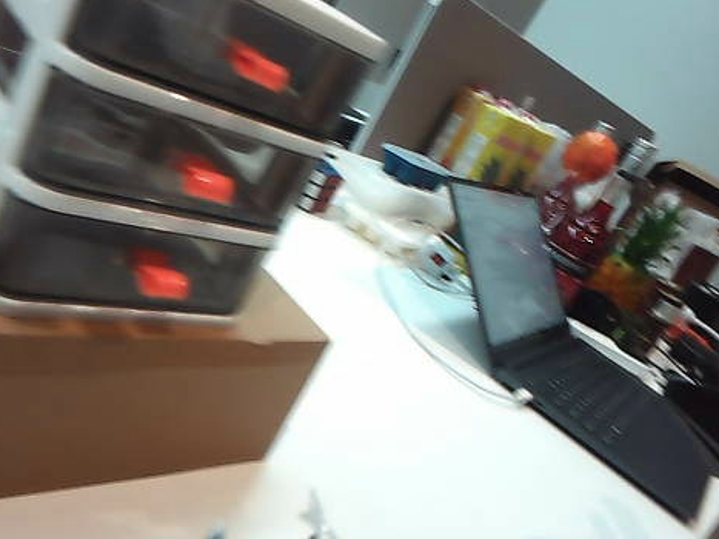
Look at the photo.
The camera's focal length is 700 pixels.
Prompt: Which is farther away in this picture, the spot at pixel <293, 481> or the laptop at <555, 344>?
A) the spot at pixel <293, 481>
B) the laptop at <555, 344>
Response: B

